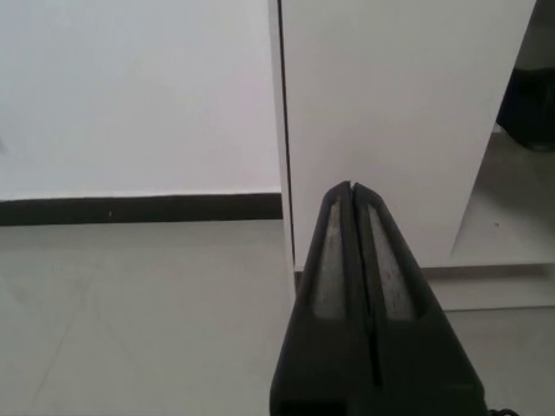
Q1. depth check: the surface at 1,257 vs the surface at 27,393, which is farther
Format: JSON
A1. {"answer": "surface at 1,257"}

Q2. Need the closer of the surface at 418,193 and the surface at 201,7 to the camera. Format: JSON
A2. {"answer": "surface at 418,193"}

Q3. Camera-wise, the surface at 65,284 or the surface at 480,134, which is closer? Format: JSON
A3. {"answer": "surface at 480,134"}

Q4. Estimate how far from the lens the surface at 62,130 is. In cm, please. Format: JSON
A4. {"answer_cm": 75}

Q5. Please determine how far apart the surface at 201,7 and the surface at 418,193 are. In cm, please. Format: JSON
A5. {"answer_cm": 41}

